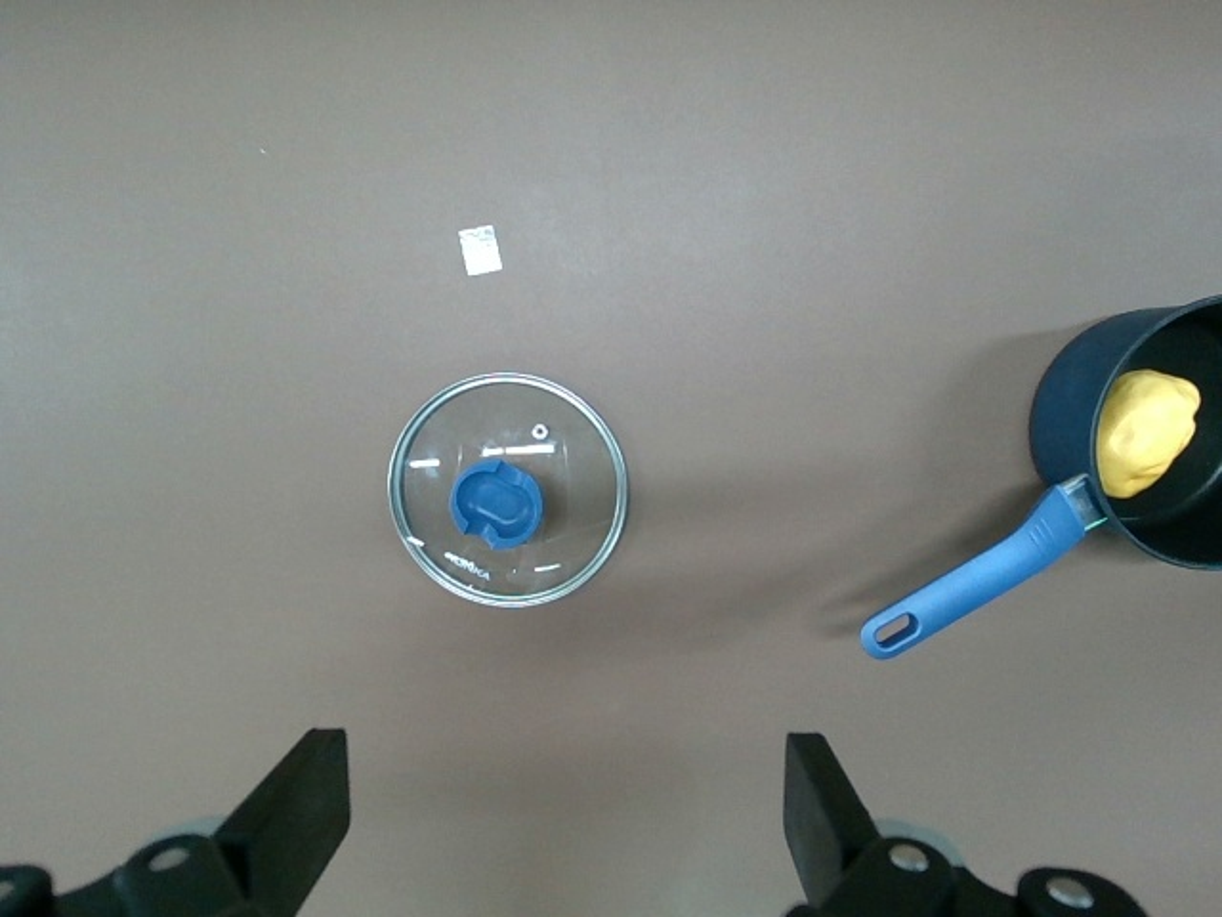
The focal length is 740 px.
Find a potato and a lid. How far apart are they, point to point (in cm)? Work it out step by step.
Potato: at (1148, 434), depth ~ 48.2 cm
Lid: at (508, 491), depth ~ 49.3 cm
Gap in the image plane ~ 42.3 cm
Depth gap = 49.3 - 48.2 = 1.1 cm
Distance = sqrt(gap in the image plane**2 + depth gap**2) = sqrt(42.3**2 + 1.1**2) = 42.3 cm
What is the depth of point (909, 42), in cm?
48.8
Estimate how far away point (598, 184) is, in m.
0.503
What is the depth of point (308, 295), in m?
0.516
